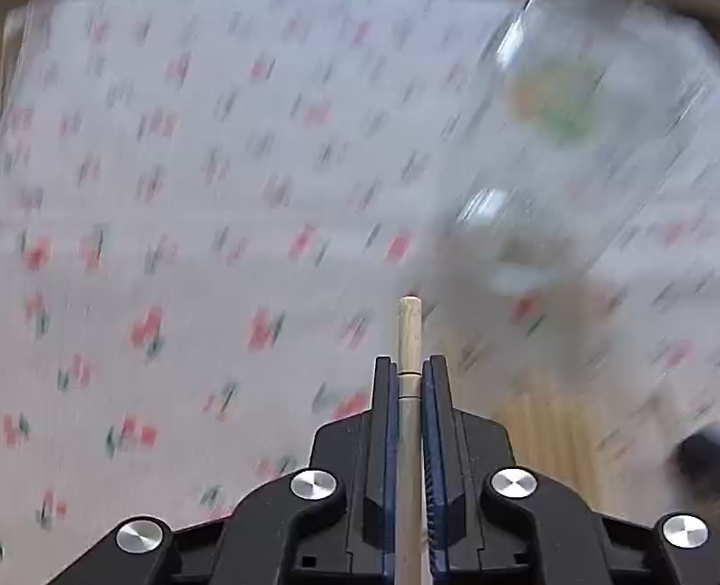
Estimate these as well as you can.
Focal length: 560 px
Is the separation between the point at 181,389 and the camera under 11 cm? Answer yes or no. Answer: no
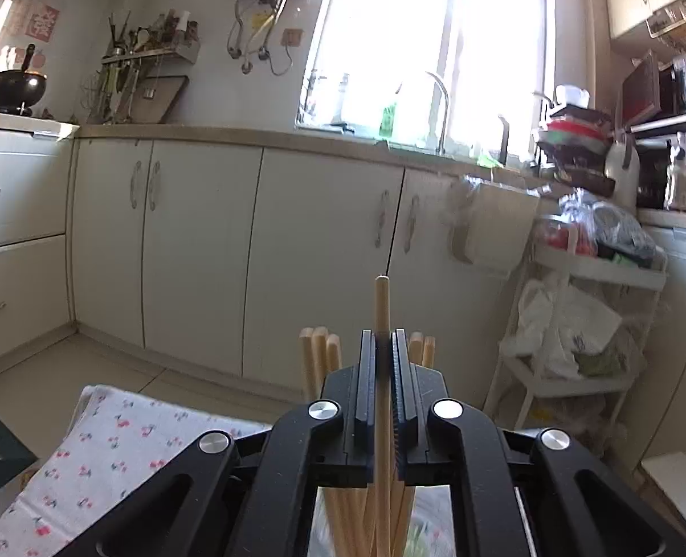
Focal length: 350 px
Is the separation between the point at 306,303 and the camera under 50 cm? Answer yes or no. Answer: no
